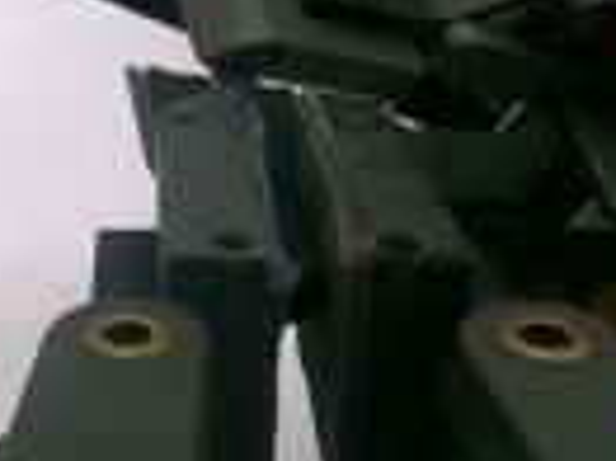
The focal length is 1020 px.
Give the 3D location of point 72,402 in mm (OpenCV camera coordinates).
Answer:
(-15, 11, 66)

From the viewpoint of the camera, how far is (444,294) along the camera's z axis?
81mm

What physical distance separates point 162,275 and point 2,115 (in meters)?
0.369

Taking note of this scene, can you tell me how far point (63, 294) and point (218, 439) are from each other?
0.847 ft

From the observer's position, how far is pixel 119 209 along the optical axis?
1.259ft

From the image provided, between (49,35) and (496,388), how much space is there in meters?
0.475

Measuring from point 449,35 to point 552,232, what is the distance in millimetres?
58

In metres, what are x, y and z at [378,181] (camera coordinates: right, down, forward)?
(0.006, -0.004, 0.093)

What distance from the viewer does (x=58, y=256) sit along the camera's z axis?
0.346 m

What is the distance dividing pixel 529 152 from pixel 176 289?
145 mm

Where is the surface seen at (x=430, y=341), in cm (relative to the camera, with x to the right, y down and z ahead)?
(0.9, 0.9, 8.2)

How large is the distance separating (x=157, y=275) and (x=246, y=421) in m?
0.015

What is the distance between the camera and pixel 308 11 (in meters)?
0.165

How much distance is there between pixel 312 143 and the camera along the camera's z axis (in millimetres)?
100

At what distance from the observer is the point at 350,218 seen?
0.088m

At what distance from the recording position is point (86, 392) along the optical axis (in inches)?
2.64

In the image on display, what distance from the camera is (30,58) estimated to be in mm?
479

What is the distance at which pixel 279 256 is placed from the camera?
8.8cm
